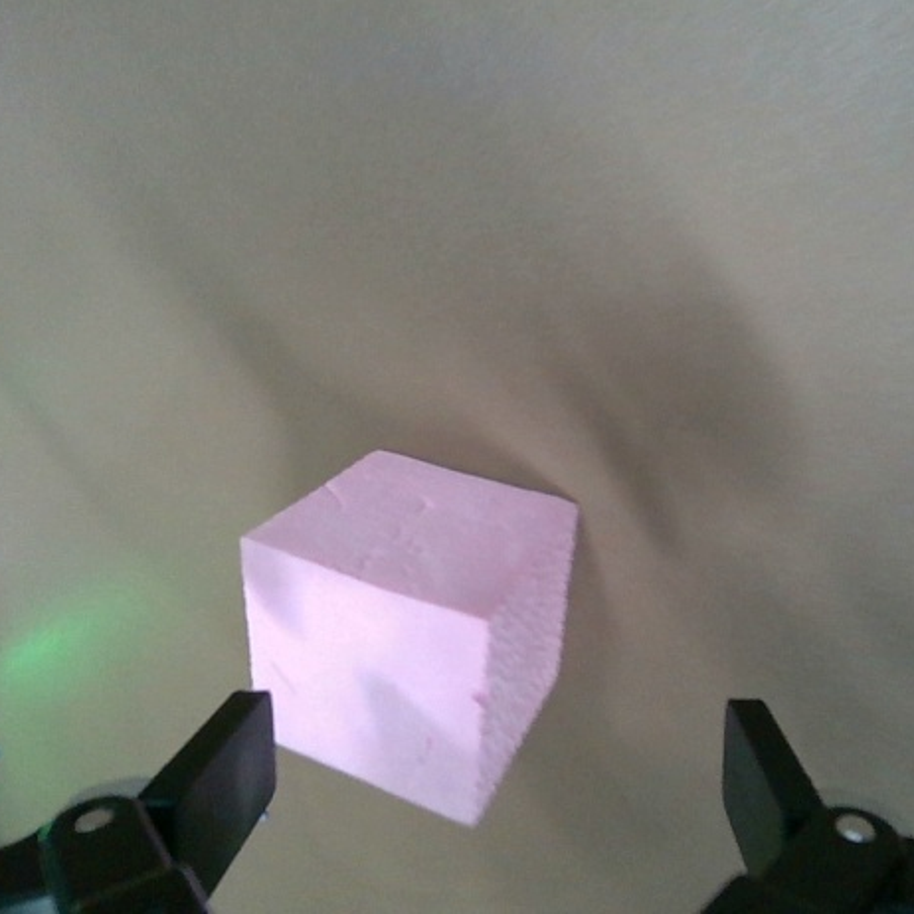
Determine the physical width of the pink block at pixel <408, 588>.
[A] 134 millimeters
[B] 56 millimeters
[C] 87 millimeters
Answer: C
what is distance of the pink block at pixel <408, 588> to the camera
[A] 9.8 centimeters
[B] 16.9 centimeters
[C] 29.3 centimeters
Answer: B
